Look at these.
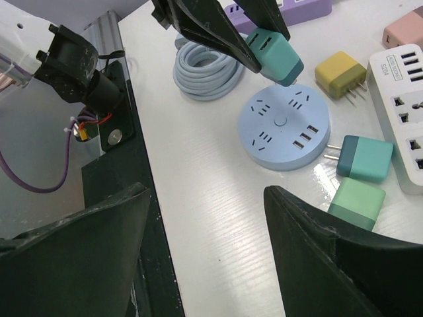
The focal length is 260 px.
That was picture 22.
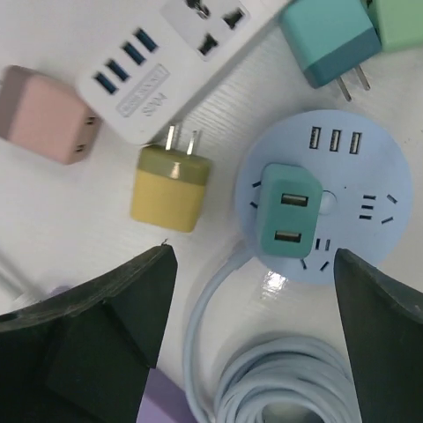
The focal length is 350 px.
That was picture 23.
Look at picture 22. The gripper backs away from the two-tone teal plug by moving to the left.
